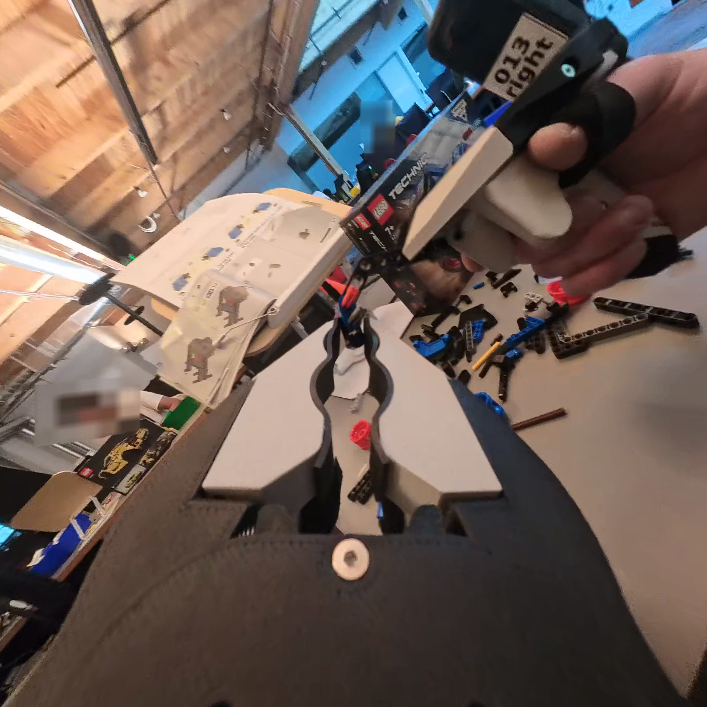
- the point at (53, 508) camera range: 1.521 m
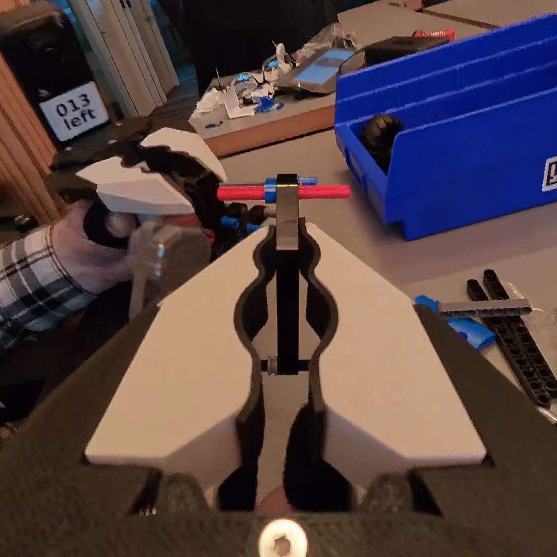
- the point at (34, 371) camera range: 0.473 m
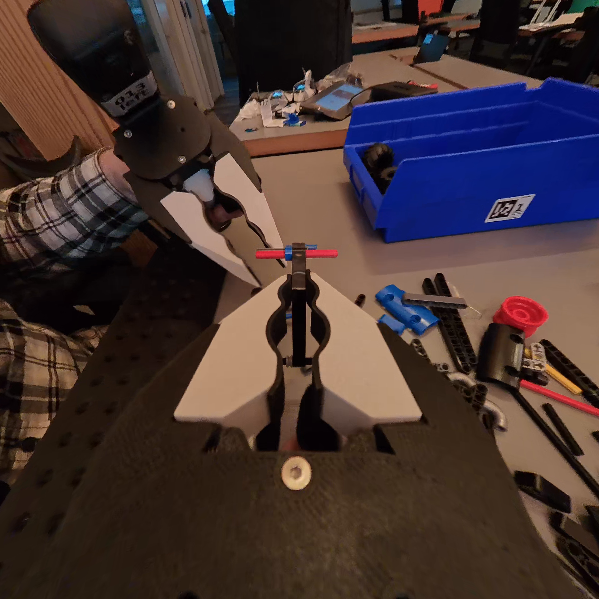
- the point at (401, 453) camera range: 0.056 m
